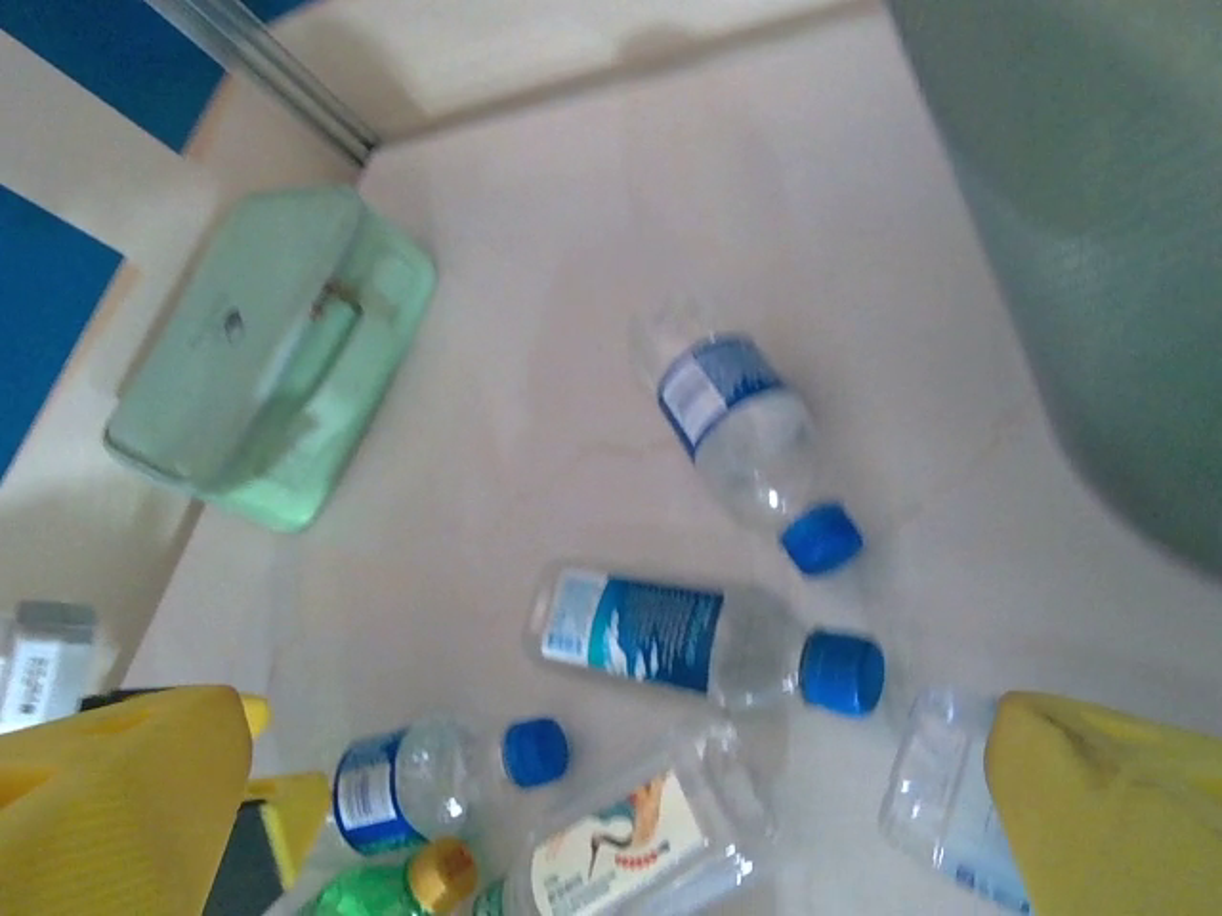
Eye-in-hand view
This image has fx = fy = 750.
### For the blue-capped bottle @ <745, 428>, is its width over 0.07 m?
Nope.

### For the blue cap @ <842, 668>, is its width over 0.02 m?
Yep.

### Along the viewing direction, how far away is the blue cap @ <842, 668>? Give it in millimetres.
271 mm.

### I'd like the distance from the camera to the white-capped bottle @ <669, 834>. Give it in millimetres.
264 mm.

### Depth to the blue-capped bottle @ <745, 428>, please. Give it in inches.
12.7 in.

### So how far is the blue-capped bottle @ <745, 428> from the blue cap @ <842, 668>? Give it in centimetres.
10.6 cm.

